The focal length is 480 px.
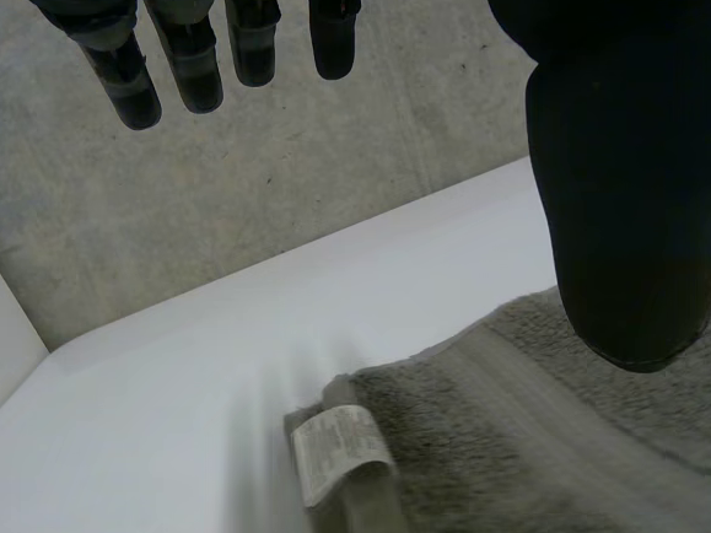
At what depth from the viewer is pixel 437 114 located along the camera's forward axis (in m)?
0.675

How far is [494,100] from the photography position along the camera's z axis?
0.687 m

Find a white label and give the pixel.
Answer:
[339,450]

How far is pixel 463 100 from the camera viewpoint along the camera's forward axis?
0.678m

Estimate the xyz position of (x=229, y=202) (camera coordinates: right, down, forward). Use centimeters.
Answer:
(-17.0, -8.7, 64.5)

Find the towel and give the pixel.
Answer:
[548,456]

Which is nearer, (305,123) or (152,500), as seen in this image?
(152,500)

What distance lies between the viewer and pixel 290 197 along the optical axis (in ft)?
2.166

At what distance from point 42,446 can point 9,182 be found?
0.368 meters

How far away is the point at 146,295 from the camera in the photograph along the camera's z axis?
65.3 cm

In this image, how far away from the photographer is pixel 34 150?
581mm

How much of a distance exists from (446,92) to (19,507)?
2.096ft

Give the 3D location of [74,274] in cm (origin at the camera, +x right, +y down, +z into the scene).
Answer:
(-37.0, 1.0, 62.7)

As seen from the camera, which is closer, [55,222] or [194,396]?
[194,396]

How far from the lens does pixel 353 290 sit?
1.549ft

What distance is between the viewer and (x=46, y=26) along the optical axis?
0.550 metres

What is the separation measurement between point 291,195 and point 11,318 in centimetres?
37.7

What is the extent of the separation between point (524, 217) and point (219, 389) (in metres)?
0.341

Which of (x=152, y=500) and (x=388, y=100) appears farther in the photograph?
(x=388, y=100)
